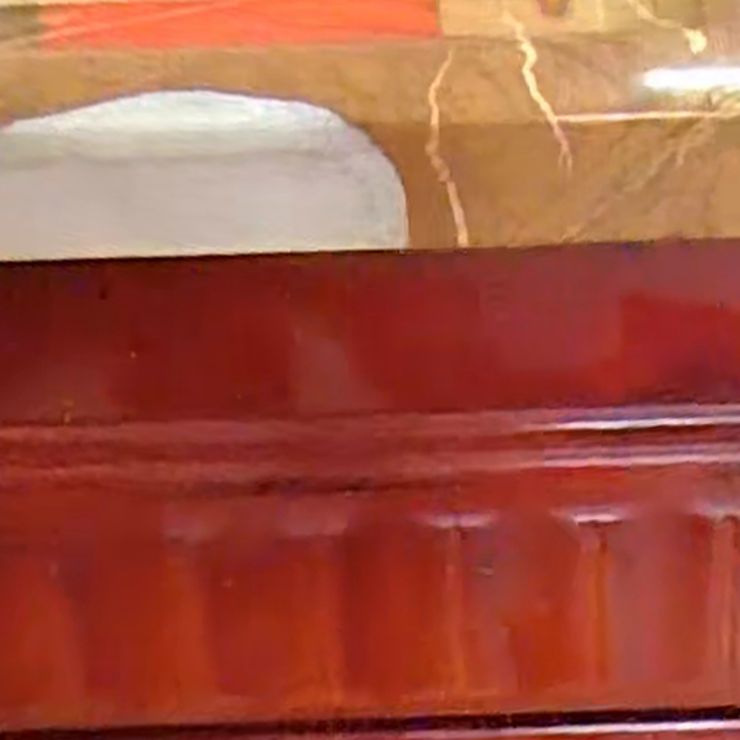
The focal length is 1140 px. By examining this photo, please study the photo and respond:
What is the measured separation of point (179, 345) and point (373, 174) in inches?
2.23

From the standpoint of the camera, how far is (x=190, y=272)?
22.4cm

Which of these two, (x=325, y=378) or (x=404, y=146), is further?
(x=325, y=378)

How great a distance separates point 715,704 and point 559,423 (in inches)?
3.44

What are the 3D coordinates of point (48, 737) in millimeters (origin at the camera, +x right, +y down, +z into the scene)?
(-76, 87, 298)

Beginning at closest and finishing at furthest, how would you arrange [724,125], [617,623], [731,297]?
1. [724,125]
2. [731,297]
3. [617,623]

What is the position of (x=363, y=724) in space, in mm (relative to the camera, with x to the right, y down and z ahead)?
(-1, 85, 293)

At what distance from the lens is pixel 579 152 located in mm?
203

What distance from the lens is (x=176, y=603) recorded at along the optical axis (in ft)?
0.903

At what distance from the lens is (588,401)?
240 millimetres

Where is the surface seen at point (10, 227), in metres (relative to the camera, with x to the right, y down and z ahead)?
(-0.066, -0.027, 0.220)

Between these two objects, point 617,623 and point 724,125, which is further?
point 617,623

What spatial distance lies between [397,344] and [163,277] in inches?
1.87

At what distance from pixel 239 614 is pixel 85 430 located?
5.8 cm

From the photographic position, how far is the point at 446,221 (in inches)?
8.41

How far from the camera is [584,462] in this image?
0.817 feet

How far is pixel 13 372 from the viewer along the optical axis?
0.242 metres

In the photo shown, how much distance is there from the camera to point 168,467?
0.838ft

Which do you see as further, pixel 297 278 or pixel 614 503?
pixel 614 503

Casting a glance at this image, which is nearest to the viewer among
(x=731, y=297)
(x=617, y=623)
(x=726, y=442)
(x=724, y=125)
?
(x=724, y=125)

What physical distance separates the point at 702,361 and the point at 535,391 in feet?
0.115

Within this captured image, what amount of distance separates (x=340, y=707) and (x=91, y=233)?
0.132m

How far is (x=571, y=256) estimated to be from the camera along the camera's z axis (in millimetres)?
217
